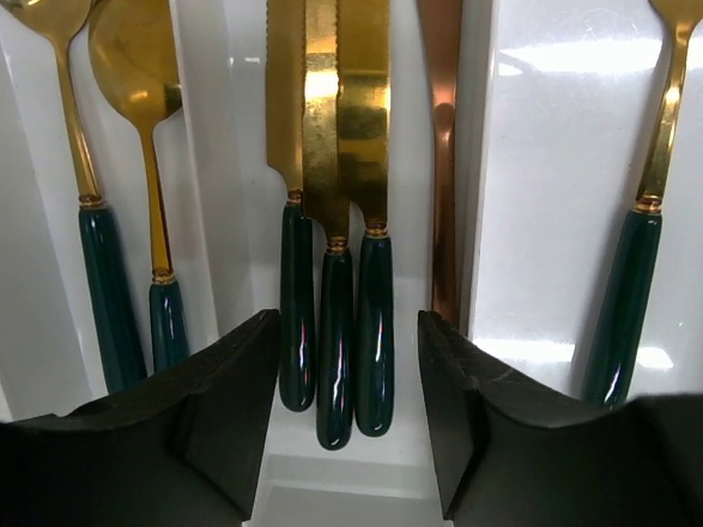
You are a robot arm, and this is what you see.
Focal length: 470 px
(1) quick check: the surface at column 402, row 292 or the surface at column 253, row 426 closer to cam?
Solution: The surface at column 253, row 426
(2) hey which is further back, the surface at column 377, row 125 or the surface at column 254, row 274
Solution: The surface at column 254, row 274
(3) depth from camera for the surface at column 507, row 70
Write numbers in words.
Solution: Fourteen centimetres
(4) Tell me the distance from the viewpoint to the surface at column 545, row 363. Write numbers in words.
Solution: Seventeen centimetres
